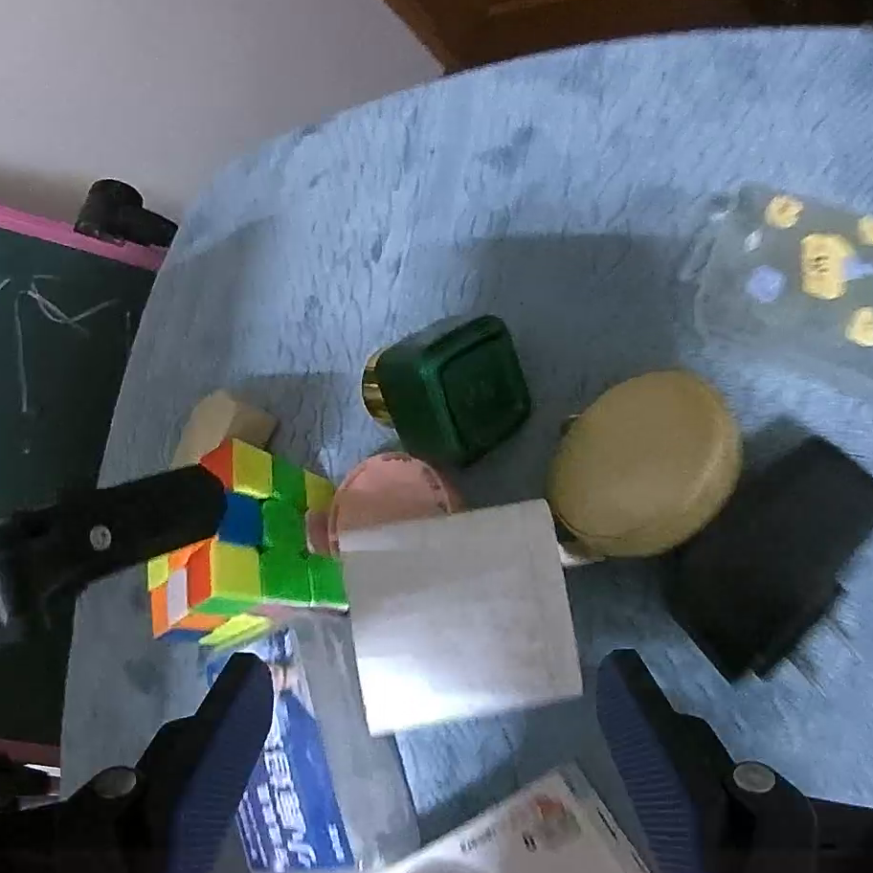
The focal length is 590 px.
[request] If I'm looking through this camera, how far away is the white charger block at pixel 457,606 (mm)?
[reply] Approximately 143 mm
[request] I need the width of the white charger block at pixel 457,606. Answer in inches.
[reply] Approximately 2.1 in
